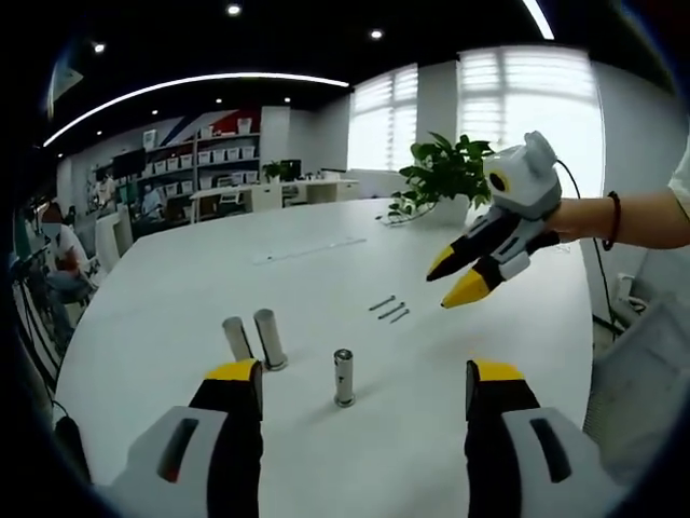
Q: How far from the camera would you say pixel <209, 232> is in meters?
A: ~0.66 m
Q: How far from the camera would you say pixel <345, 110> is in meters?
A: ~4.03 m
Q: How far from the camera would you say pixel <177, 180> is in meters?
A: ~3.51 m
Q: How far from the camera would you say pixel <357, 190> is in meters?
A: ~3.55 m
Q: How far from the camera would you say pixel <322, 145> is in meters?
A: ~4.95 m
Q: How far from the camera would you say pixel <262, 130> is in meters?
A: ~4.38 m
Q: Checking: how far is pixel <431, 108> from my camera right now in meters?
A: ~2.41 m
